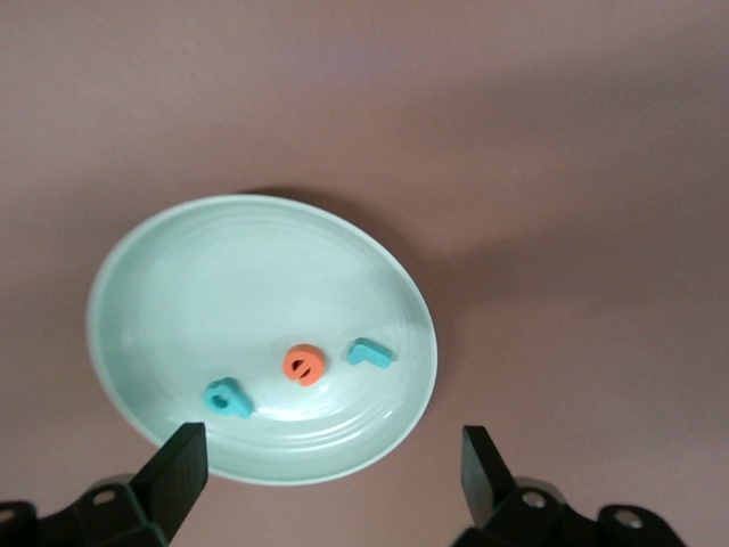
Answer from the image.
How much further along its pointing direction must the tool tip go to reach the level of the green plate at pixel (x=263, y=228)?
8.3 cm
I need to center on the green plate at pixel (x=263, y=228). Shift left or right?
left
